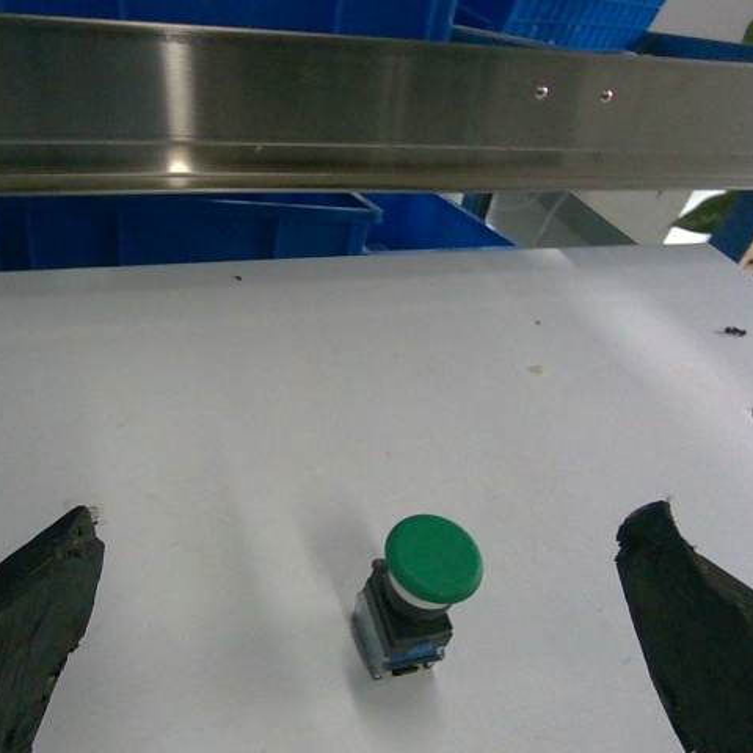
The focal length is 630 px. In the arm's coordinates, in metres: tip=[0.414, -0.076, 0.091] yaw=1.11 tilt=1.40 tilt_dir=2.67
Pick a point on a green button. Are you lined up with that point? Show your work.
Green button: pixel (421, 592)
Where the gripper would land if it went straight down: below the picture
Error right in the picture ≈ 0.044 m
Error up in the picture ≈ 0.061 m
Picture right, in the arm's axes = (cos(yaw), sin(yaw)) = (cos(1.11), sin(1.11)) = (0.445, 0.896)
Picture up, in the arm's axes = (-sin(yaw), cos(yaw)) = (-0.896, 0.445)
Move = error right · picture right + error up · picture up = 0.044 · (0.445, 0.896) + 0.061 · (-0.896, 0.445) = (-0.035, 0.067) m
New position = tip + move = (0.414, -0.076) + (-0.035, 0.067) = (0.379, -0.009) m
Distance to move = √((-0.035)² + 0.067²) = 0.076 m
Lined up (within 0.02 m)? 0.076 ≥ 0.02, so no
